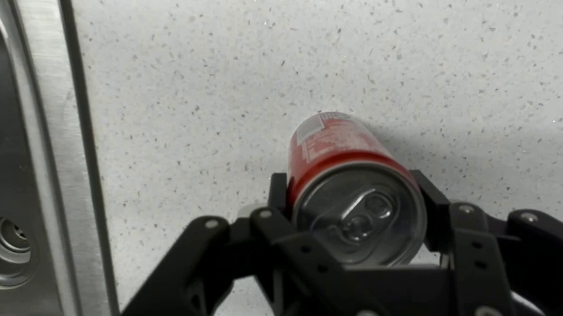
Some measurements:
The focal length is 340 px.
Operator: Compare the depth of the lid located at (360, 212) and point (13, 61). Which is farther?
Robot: point (13, 61)
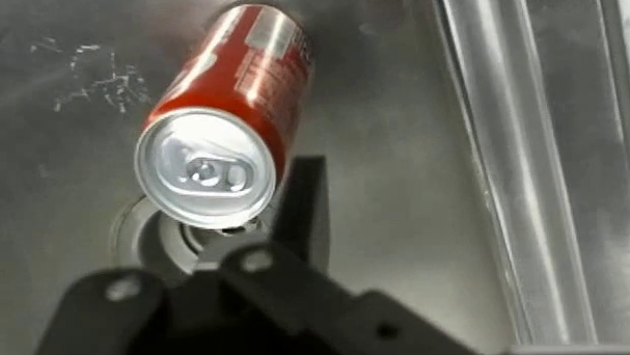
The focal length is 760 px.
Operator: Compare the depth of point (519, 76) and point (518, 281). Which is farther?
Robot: point (518, 281)
